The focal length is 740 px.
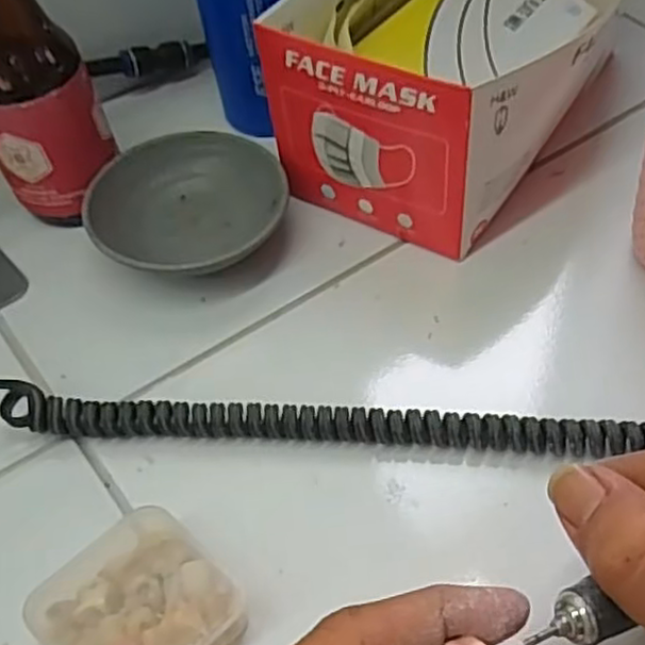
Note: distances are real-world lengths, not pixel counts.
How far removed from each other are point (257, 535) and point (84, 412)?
3.38 inches

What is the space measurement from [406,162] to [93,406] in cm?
16.4

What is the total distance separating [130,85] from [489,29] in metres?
0.204

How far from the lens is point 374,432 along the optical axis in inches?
11.21

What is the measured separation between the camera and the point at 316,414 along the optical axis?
29.2cm

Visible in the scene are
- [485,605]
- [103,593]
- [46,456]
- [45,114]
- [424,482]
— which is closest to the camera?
[485,605]

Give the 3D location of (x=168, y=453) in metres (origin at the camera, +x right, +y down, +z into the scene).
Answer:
(-0.061, 0.054, 0.304)

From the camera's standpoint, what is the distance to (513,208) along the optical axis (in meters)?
0.372

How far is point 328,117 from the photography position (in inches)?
13.31

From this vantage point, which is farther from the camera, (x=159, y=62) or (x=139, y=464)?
(x=159, y=62)

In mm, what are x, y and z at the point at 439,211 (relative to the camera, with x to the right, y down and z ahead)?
(53, -49, 337)

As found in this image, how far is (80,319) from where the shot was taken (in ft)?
1.156

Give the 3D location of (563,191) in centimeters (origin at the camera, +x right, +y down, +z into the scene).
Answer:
(12.3, -6.6, 37.6)

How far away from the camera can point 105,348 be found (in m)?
0.340

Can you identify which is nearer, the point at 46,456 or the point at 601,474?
the point at 601,474

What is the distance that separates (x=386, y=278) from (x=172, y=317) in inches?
3.88

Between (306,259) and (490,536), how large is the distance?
6.53 inches

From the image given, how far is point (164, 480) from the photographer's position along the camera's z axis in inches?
11.59

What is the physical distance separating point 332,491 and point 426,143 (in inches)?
5.82

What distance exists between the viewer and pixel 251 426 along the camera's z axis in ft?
0.970

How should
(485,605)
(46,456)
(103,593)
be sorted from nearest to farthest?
(485,605), (103,593), (46,456)

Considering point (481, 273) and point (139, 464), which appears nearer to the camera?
point (139, 464)

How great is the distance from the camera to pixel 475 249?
0.356 m
